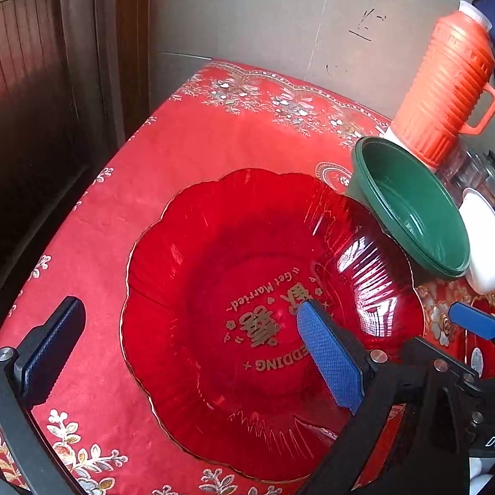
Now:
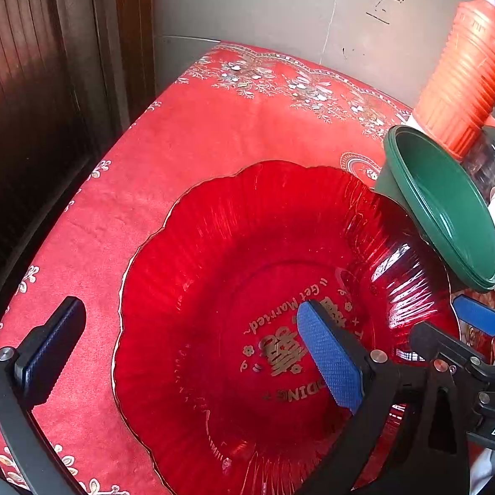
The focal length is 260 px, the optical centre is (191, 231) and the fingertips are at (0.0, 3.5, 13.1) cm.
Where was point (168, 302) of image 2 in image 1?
[162, 284]
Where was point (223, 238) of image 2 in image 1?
[208, 233]
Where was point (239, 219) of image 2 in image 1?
[222, 217]
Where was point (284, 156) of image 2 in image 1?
[263, 164]
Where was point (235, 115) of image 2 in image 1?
[222, 129]
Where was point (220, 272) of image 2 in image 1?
[206, 260]
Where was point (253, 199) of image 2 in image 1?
[235, 200]
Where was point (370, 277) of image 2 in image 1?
[338, 267]
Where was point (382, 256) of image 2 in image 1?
[349, 250]
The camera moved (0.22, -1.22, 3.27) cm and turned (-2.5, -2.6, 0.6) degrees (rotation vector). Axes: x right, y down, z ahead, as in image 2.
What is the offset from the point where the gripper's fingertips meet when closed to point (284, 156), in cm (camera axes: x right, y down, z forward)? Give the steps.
Match in image 1: (263, 164)
Lens distortion: small
With the camera's turn undone = (263, 164) rotated by (2.5, 2.6, -0.6) degrees = (276, 150)
Shift in x = 276 - 284 = -8 px, too small to triangulate
Depth ≈ 22.3 cm
Right of the camera ≈ 8.6 cm
Down from the camera ≈ -6.9 cm
From the fingertips = (right, down, depth) - fingertips = (8.6, -6.9, 22.3) - (0.0, 3.5, 13.1) = (8.6, -10.4, 9.2) cm
Between the fingers? no
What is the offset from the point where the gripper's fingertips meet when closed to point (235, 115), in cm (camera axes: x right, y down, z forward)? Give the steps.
Match in image 1: (222, 129)
Lens distortion: too large to triangulate
Depth ≈ 25.6 cm
Right of the camera ≈ 4.7 cm
Down from the camera ≈ -12.4 cm
From the fingertips = (right, down, depth) - fingertips = (4.7, -12.4, 25.6) - (0.0, 3.5, 13.1) = (4.7, -15.9, 12.5) cm
Between the fingers? no
